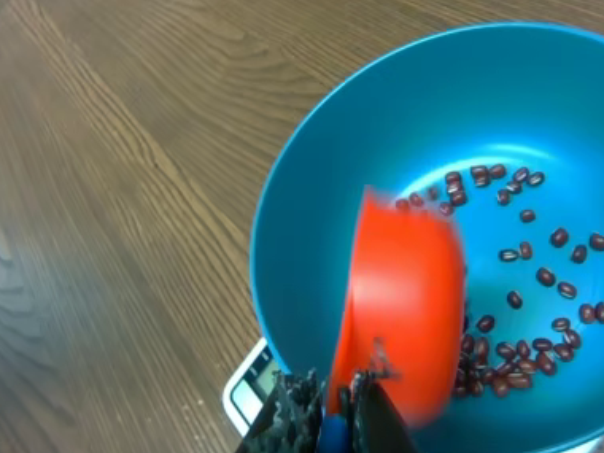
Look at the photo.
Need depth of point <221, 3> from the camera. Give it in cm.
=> Roughly 50.4 centimetres from the viewpoint.
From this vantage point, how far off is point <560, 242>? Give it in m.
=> Roughly 0.214 metres from the viewpoint.
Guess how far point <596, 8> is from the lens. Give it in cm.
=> Close to 30.6 centimetres.
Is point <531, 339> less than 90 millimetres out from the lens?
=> No.
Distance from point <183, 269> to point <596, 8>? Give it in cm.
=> Just about 32.2 centimetres.
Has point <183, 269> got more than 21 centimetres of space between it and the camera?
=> Yes.
